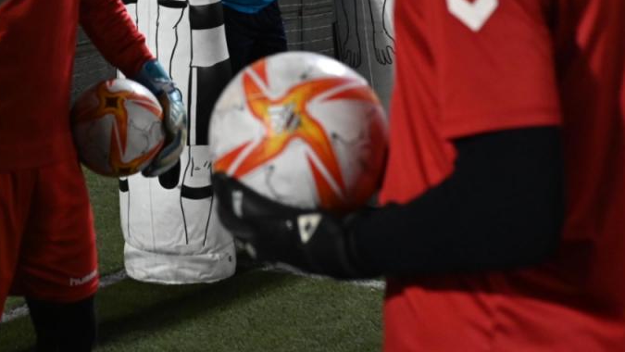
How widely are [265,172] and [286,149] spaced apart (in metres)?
0.04

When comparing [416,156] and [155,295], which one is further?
[155,295]

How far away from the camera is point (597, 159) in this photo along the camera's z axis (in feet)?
4.66

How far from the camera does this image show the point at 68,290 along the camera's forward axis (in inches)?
112

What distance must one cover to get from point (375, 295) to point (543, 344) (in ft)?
11.8

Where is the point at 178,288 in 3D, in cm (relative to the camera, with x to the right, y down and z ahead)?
(-58, 49, 521)

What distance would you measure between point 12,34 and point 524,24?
163cm

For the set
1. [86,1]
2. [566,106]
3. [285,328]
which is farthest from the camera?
[285,328]

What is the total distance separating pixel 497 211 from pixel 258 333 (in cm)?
341

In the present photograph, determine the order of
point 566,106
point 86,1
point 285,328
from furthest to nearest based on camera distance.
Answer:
point 285,328 → point 86,1 → point 566,106

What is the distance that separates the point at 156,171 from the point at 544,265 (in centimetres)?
172

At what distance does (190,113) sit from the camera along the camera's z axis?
5.14m

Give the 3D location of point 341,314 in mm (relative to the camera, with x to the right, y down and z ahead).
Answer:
(115, 556, 4827)

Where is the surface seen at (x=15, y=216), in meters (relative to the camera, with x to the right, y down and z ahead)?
(-0.68, 0.09, 2.73)

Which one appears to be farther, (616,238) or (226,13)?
(226,13)

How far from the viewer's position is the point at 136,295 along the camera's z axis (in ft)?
16.9

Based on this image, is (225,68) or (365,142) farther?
(225,68)

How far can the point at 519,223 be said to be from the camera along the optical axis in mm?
1303

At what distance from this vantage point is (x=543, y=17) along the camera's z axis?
1.32 meters

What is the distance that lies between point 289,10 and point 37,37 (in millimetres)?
8187

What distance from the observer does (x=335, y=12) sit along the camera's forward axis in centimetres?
628

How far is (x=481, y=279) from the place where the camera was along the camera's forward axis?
1.45 meters

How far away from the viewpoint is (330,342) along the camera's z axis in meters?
4.51
